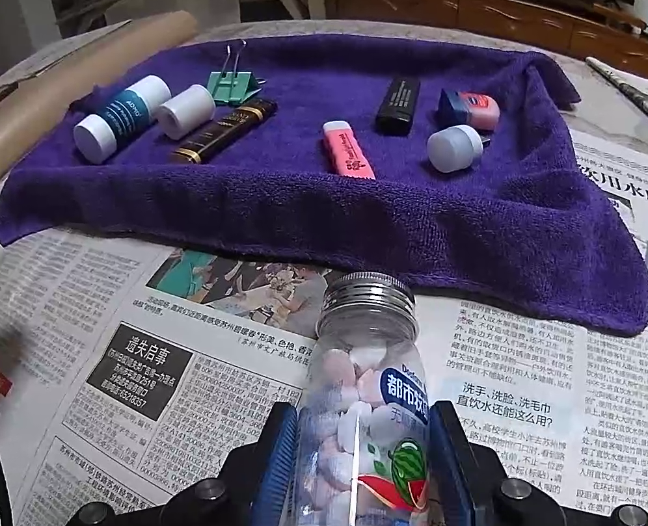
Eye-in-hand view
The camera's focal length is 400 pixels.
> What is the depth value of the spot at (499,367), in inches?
5.0
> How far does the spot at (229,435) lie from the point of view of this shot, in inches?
4.7
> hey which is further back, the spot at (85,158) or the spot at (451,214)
spot at (85,158)
